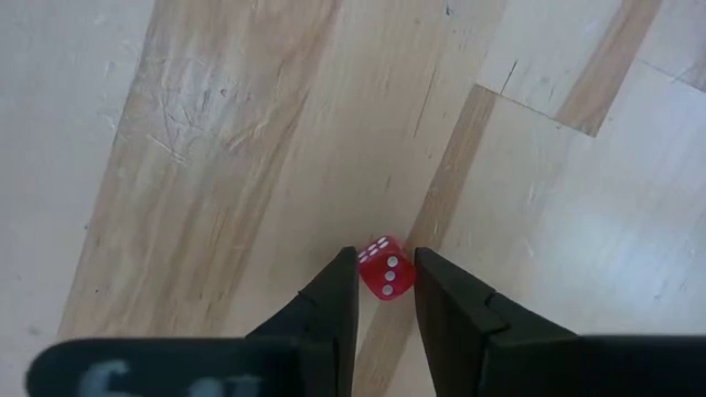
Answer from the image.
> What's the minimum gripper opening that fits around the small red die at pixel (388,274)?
Approx. 1.4 cm.
